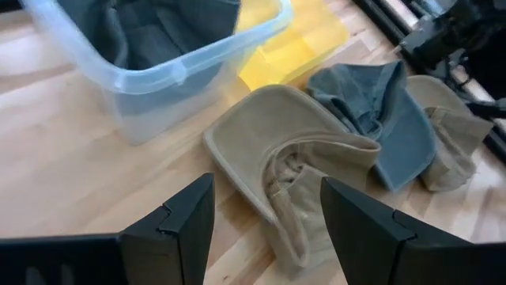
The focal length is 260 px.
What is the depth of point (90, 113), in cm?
28.4
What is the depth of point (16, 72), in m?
0.271
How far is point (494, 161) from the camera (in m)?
0.567
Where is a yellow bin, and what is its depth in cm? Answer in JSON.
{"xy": [294, 51], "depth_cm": 45.2}
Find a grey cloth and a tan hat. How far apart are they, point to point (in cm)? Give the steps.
Grey cloth: pixel (360, 91), depth: about 44.9 cm
Tan hat: pixel (461, 129), depth: about 51.2 cm
Difference across the image: about 24.0 cm
Depth difference = 51.2 - 44.9 = 6.3 cm
Total distance = sqrt(difference across the image^2 + depth difference^2) = sqrt(24.0^2 + 6.3^2) = 24.8 cm
